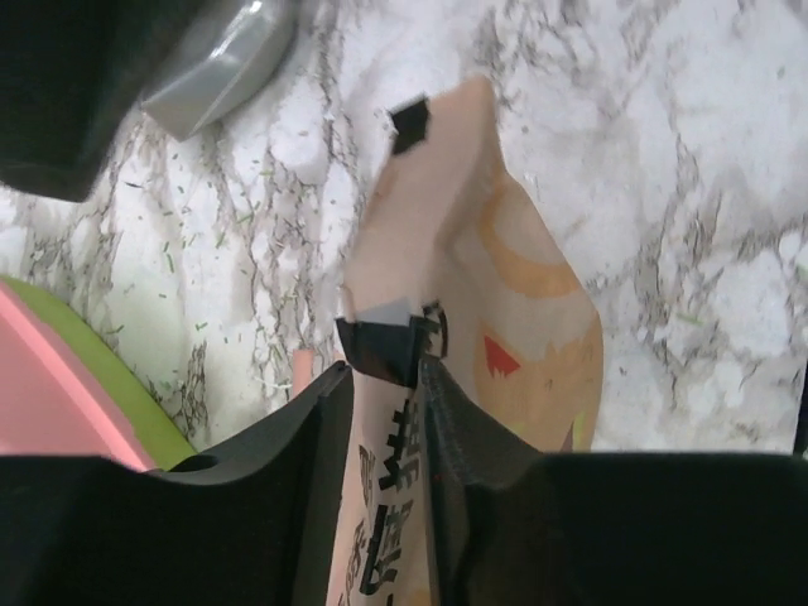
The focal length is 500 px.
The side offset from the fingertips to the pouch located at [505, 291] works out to 42 mm right.
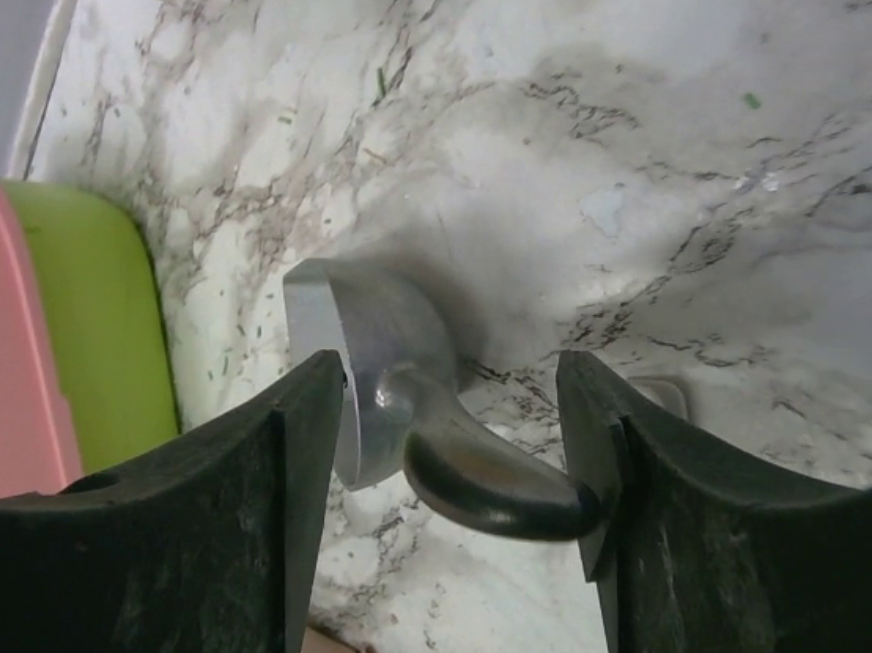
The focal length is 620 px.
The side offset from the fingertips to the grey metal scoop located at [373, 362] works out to 26 mm left.
